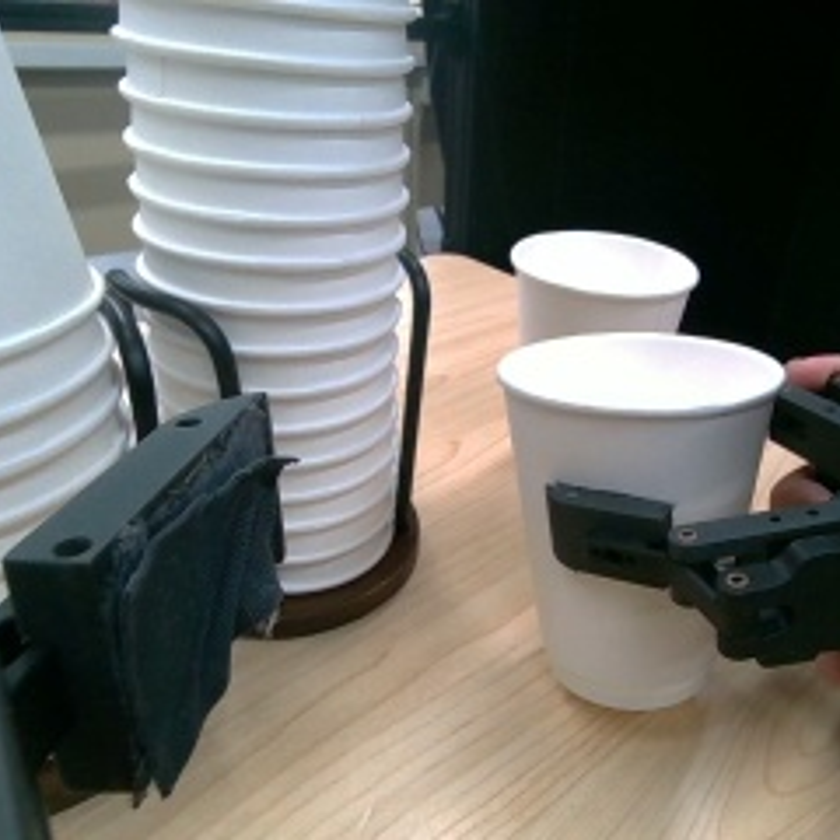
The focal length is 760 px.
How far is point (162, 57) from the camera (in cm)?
20.0
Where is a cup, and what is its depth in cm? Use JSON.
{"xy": [600, 295], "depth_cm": 32.4}
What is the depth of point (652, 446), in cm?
20.7
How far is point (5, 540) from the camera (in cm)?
18.3
